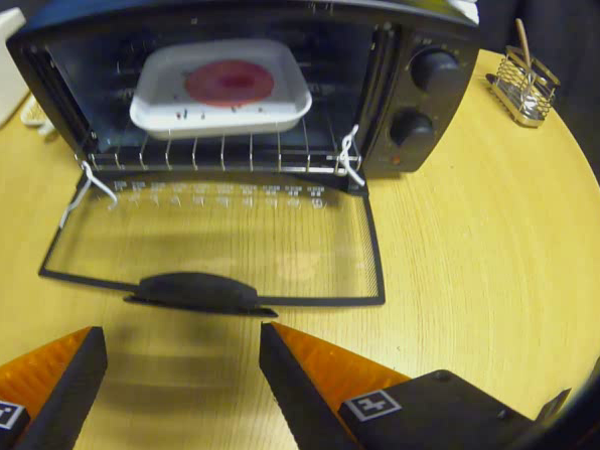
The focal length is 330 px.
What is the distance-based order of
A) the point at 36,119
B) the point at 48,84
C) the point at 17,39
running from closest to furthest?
the point at 17,39 < the point at 48,84 < the point at 36,119

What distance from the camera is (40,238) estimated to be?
244 mm

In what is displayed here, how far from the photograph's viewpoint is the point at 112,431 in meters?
0.178

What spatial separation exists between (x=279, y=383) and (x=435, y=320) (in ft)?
0.603

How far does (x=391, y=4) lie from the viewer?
0.501 ft

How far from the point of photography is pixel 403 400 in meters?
0.084

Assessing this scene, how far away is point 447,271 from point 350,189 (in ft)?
0.417

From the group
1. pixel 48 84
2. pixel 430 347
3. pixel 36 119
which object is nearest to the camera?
pixel 48 84

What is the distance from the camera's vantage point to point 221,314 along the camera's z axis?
0.245 m

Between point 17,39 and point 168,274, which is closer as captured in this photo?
point 17,39

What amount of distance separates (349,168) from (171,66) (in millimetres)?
195

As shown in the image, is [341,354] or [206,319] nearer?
[341,354]

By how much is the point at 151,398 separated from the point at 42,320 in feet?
0.396

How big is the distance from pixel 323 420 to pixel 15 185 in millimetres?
395

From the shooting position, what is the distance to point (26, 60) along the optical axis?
14.5 cm

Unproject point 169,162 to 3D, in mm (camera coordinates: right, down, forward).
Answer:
(-100, -56, 239)

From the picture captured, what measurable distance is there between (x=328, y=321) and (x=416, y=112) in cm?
19.4

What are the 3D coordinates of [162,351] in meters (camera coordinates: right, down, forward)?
(-0.097, 0.116, 0.222)

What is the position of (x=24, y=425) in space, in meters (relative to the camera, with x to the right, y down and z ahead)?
(-0.066, 0.069, 0.051)

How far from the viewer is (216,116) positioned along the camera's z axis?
22.7 centimetres

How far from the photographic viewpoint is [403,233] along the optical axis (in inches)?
11.83

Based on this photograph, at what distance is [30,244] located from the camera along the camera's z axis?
0.238 meters

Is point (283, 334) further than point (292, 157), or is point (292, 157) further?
point (292, 157)
